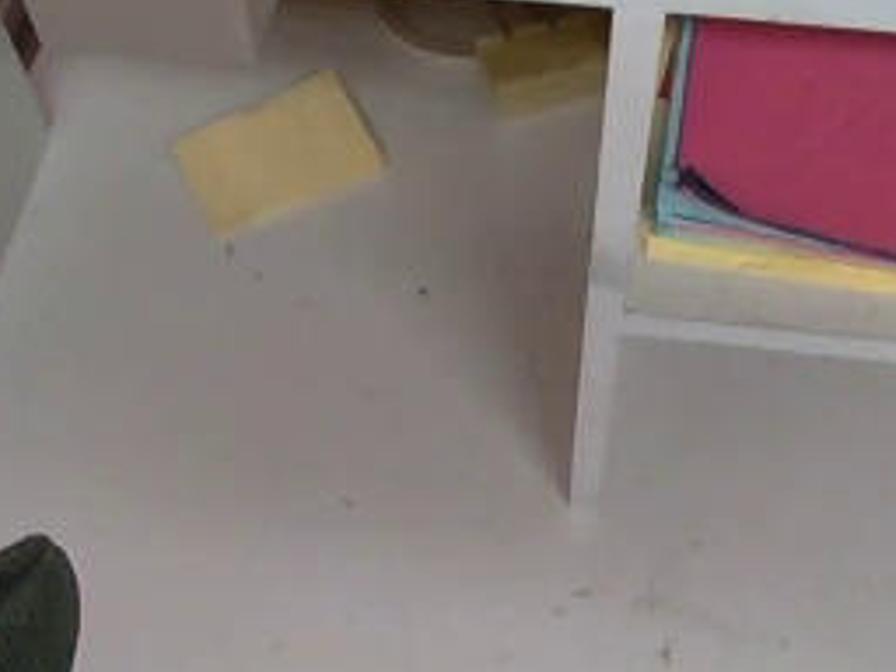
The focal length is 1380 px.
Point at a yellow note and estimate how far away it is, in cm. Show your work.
Pixel: (292, 152)
Edge pixels: (197, 196), (362, 119)
Apparent size = √((362 - 197)² + (196 - 119)²) = 182 px
Actual size ≈ 7.5 cm
Depth = focal length × actual size / apparent size = 1380 × 7.5 / 182 = 56.9 cm
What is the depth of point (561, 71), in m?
0.570
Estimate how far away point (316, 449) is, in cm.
50.1
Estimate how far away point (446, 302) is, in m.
0.533
